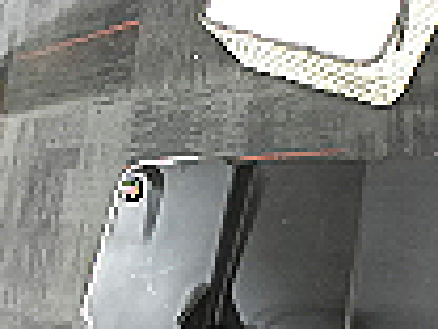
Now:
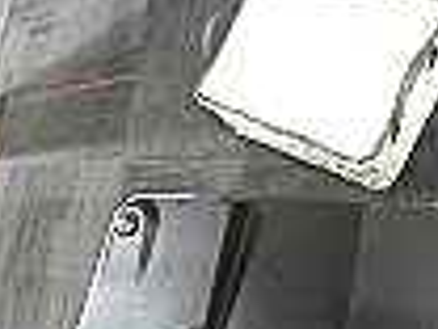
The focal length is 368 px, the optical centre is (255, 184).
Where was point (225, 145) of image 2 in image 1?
[233, 78]
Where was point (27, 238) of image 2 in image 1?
[39, 187]
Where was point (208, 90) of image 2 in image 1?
[215, 13]
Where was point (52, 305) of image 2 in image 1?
[68, 248]
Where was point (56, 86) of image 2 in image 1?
[61, 39]
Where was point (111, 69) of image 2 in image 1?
[115, 17]
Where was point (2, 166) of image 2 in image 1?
[10, 122]
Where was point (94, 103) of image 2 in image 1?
[99, 51]
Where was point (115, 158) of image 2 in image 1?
[123, 102]
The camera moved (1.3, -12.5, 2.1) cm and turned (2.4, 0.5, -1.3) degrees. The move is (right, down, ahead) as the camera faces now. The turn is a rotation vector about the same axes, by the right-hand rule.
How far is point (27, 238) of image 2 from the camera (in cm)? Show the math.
Same point in image 1: (39, 187)
Lens distortion: small
Corrected for the turn = (39, 187) rotated by (-2.4, -0.5, 1.3) degrees = (34, 198)
Disparity in y = 198 - 238 = -40 px
Pixels from centre = 198 - 184 = 14 px
Depth = (focal length * move down - pixels from centre * move ahead) / disparity = (368 * (-12.5) - 14 * 2.1) / (-40) = (-4600 - 29.4) / (-40) = -4629.4 / (-40) = 115.7 cm
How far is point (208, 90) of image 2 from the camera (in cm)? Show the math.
Same point in image 1: (215, 13)
Lens distortion: small
Corrected for the turn = (215, 13) rotated by (-2.4, -0.5, 1.3) degrees = (216, 30)
Disparity in y = 30 - 90 = -60 px
Pixels from centre = 30 - 184 = -154 px
Depth = (focal length * move down - pixels from centre * move ahead) / disparity = (368 * (-12.5) - (-154) * 2.1) / (-60) = (-4600 - (-323.4)) / (-60) = -4276.6 / (-60) = 71.3 cm
